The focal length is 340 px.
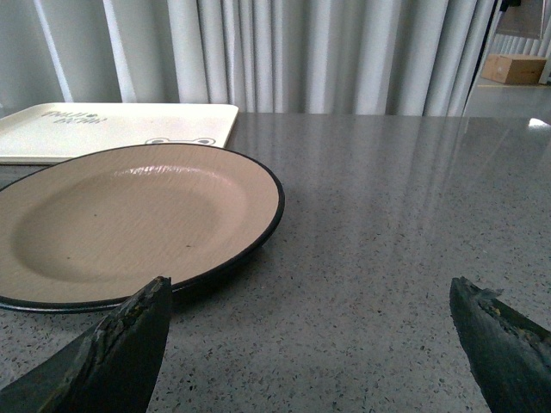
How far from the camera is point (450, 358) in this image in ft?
0.648

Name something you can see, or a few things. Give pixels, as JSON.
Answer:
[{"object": "cardboard box", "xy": [516, 70]}]

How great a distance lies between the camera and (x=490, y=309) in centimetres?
8.3

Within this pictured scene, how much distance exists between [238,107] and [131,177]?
1.140 feet

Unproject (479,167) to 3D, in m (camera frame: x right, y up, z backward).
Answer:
(0.269, 0.057, -0.450)

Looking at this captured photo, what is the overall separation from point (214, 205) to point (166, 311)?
21.3 cm

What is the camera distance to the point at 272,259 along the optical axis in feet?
0.906

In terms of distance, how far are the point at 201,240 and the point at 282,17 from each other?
1.535 feet

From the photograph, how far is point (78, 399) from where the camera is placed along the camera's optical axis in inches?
2.41

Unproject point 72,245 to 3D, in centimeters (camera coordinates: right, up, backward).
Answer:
(-15.6, -2.7, -26.1)

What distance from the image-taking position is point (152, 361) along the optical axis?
0.088 meters

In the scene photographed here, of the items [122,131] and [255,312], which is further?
[122,131]

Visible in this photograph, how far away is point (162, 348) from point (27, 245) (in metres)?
0.212

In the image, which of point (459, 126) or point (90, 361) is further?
point (459, 126)

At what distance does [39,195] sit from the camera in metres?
0.285

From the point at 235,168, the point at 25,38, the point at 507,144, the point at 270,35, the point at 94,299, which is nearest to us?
the point at 94,299

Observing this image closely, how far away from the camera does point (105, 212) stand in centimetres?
30.0

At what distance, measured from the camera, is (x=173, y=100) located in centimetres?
70.0
